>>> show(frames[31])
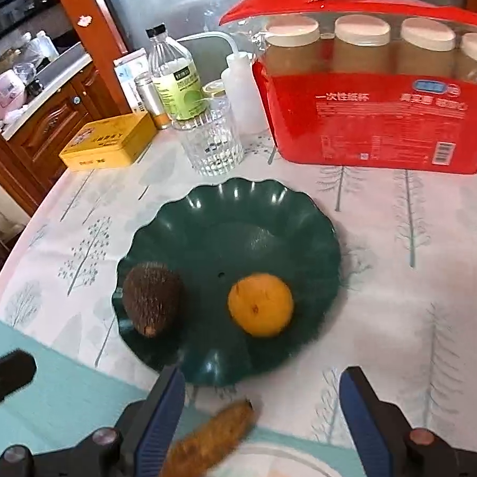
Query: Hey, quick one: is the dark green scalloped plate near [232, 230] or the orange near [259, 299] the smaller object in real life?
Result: orange
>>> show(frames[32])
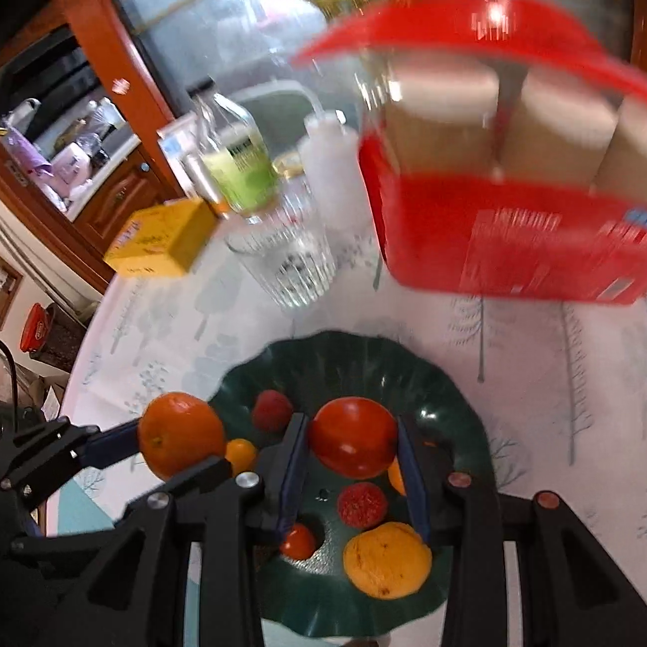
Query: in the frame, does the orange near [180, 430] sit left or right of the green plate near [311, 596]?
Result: left
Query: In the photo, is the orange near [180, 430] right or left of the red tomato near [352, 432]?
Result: left
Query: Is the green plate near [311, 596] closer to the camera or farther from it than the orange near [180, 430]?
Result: farther
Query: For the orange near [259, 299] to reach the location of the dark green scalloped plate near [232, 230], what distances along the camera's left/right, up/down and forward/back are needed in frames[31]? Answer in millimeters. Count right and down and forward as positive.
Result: -31, -74, 102
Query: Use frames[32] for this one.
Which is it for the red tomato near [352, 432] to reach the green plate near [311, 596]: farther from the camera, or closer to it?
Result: farther
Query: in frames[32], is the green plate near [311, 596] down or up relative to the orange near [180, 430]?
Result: down
